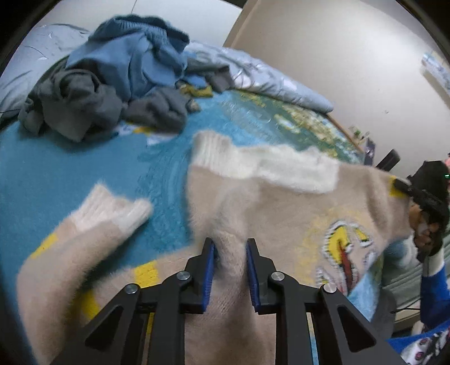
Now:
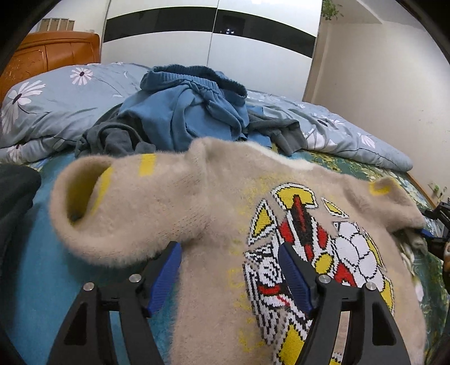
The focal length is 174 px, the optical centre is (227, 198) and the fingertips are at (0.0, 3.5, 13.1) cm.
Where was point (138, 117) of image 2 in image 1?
[95, 63]
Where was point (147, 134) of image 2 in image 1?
[105, 77]
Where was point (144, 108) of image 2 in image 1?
[103, 54]
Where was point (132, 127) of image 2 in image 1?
[93, 72]
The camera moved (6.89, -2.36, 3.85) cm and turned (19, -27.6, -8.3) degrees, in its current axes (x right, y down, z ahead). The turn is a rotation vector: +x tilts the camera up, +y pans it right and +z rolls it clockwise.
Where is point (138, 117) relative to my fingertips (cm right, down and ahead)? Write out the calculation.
In image 1: (95, 63)
Lens distortion: too large to triangulate
Depth by eye: about 21.3 cm
Right of the camera: about -13.2 cm
Down from the camera: about -12.1 cm
From the fingertips = (right, down, depth) - fingertips = (-13.2, -12.1, 21.3) - (0.0, 3.5, 13.1) = (-13.2, -15.6, 8.2) cm
Would the fingertips close on that exact spot? no
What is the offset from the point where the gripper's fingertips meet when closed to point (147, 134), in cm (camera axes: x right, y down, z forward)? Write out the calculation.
In image 1: (105, 77)
Lens distortion: too large to triangulate
Depth by eye: about 22.3 cm
Right of the camera: about -11.7 cm
Down from the camera: about -9.5 cm
From the fingertips = (right, down, depth) - fingertips = (-11.7, -9.5, 22.3) - (0.0, 3.5, 13.1) = (-11.7, -13.0, 9.2) cm
Would the fingertips close on that exact spot? no
